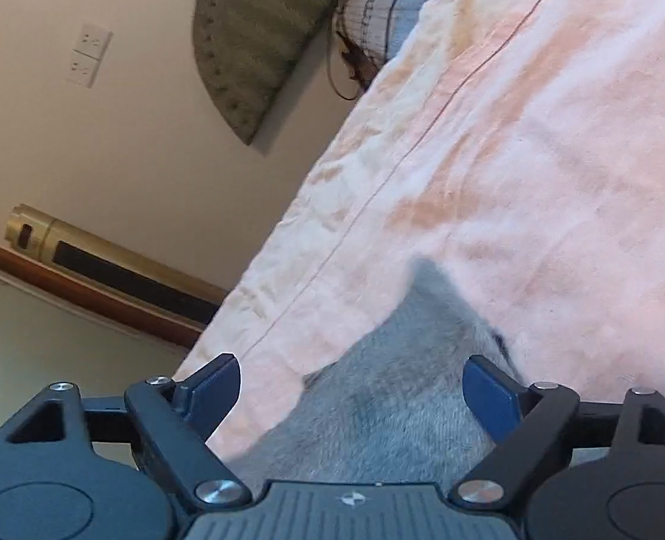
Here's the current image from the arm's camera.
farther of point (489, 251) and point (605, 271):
point (489, 251)
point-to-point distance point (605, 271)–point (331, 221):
24.8 centimeters
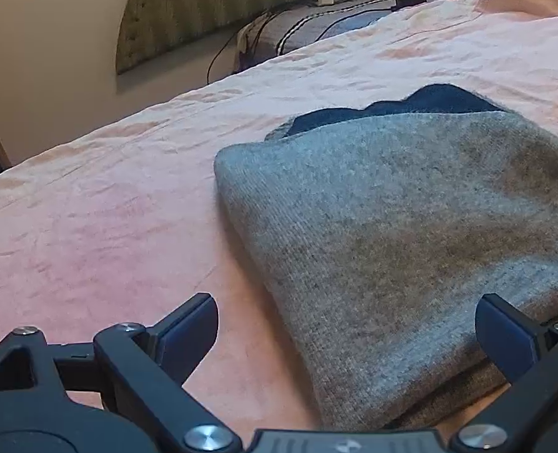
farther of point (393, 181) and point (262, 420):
point (393, 181)
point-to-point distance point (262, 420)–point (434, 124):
18.6 centimeters
